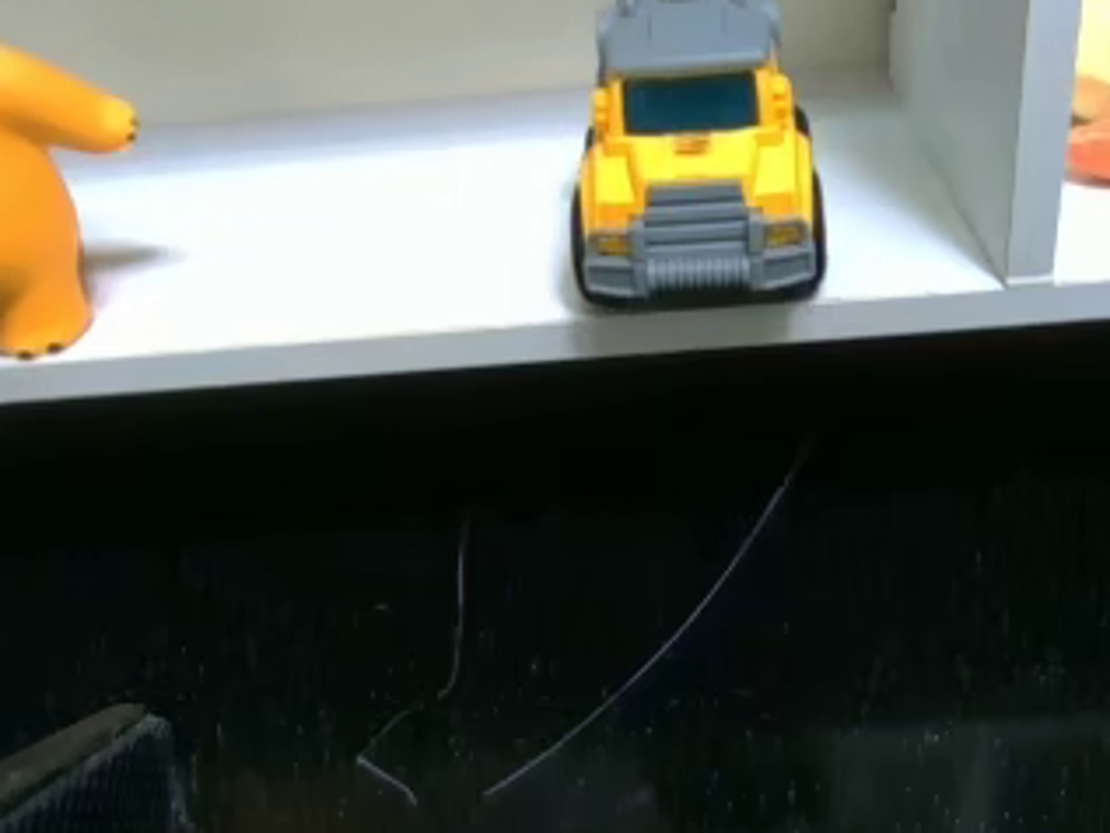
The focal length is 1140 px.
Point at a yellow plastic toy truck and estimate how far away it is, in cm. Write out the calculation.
Location: (698, 229)
Endpoints: (590, 139), (806, 126)
Apparent span = √((806 − 590)² + (139 − 126)²) = 216 px
Physical span ≈ 5.7 cm
Distance = focal length × physical span / apparent span = 1140 × 5.7 / 216 = 30.1 cm
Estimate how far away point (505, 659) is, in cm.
33.5
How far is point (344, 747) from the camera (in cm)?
31.1
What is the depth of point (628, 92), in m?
0.299
